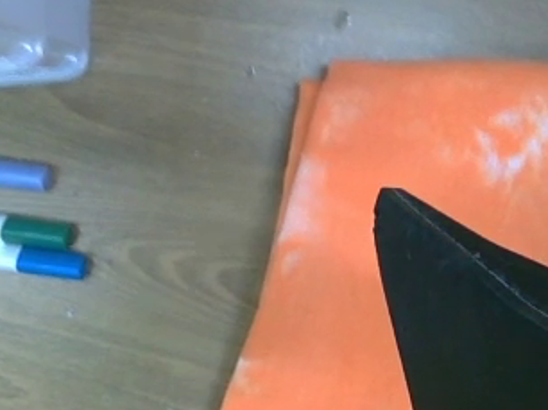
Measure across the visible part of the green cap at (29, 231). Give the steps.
Physical size ≈ 3.2 cm
Edges: (3, 228), (72, 237)
Apparent size = √((72 - 3)² + (237 - 228)²) = 70 px
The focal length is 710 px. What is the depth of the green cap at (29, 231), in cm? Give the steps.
Distance from the camera = focal length × physical size / apparent size = 710 × 3.2 / 70 = 32.5 cm
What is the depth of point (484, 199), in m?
0.28
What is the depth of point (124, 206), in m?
0.33
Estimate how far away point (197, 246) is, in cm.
32.3
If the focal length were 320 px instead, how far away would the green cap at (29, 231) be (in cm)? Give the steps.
Distance from the camera = focal length × physical size / apparent size = 320 × 3.2 / 70 = 14.6 cm
